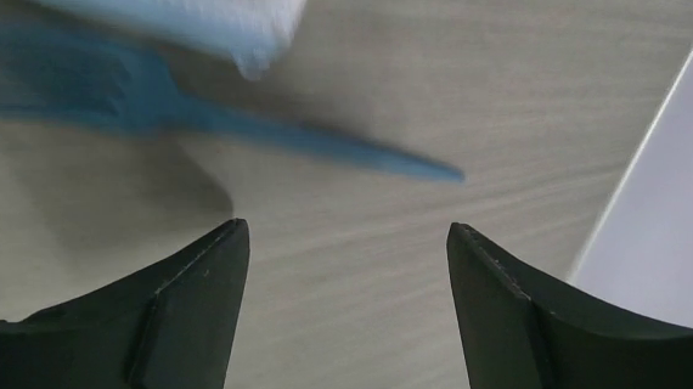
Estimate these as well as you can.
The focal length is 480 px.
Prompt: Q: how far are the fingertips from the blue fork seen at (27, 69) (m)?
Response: 0.092

